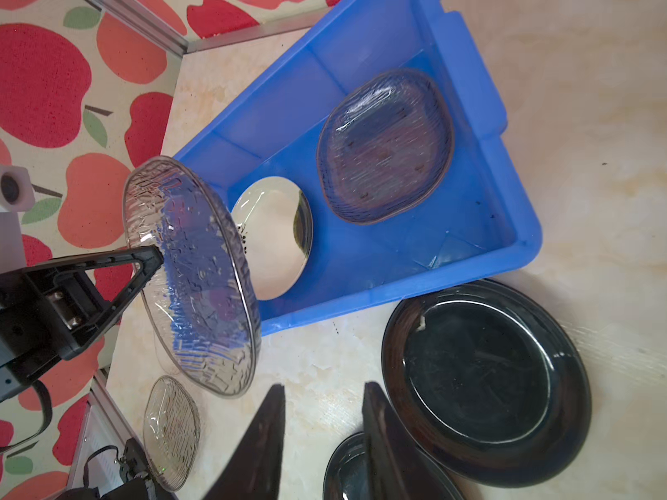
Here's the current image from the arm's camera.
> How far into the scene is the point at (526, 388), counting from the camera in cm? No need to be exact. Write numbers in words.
twenty-three centimetres
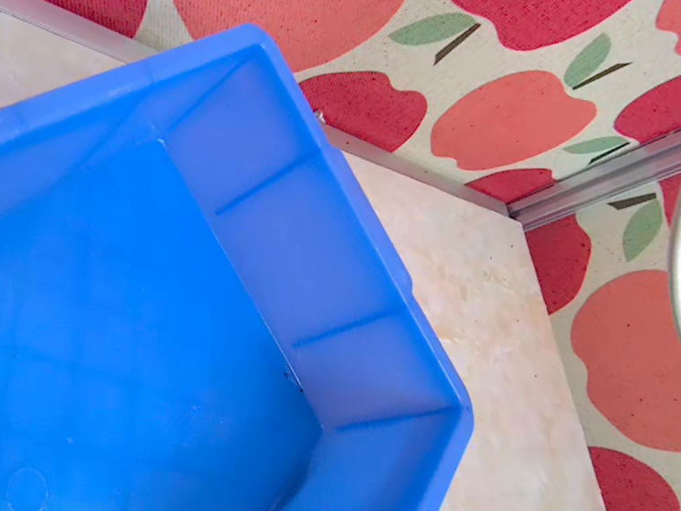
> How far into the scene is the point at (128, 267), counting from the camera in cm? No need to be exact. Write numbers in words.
thirty-two centimetres
